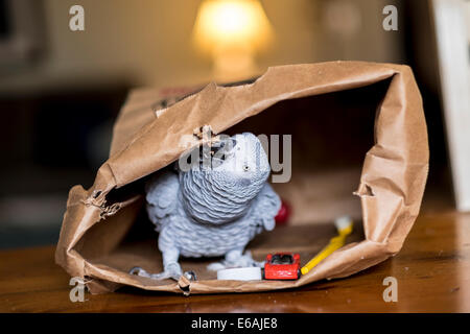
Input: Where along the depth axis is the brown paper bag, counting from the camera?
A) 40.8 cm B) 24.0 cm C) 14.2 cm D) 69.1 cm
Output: D
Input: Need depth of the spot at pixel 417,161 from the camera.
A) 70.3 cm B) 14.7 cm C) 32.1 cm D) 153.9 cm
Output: A
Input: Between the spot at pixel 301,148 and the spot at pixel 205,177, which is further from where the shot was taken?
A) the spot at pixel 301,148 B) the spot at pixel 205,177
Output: A
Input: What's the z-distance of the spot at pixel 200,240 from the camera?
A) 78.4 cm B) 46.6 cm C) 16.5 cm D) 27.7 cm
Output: A
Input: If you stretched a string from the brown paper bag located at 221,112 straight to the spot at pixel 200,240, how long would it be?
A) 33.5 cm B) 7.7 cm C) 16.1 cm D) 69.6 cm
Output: C
